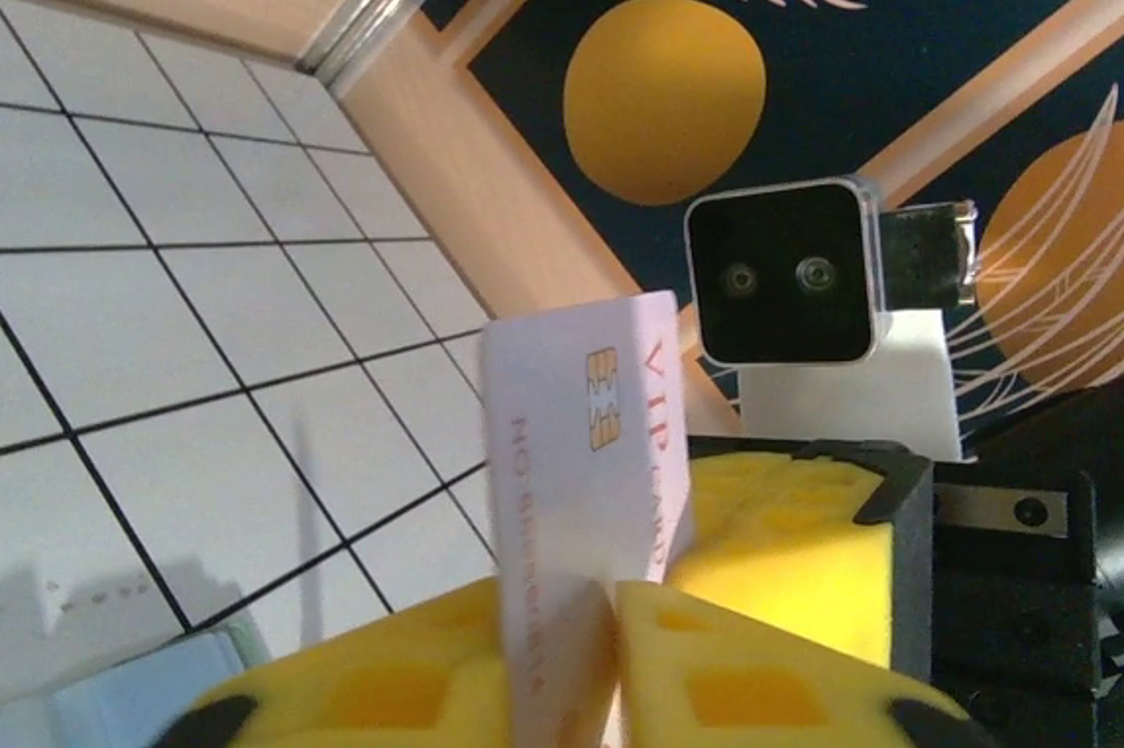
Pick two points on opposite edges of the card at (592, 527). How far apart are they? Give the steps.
Real size ~ 4.8 cm
Edge pixels: (576, 307), (607, 714)
Size in pixels = sqrt((607 - 576)**2 + (714 - 307)**2) = 408 px
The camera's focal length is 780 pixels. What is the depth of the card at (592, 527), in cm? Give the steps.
Distance = focal length * real size / size in pixels = 780 * 4.8 / 408 = 9.2 cm
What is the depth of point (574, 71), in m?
0.697
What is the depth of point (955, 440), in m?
0.183
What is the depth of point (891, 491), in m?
0.132
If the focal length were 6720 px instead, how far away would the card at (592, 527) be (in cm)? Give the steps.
Distance = focal length * real size / size in pixels = 6720 * 4.8 / 408 = 79.1 cm
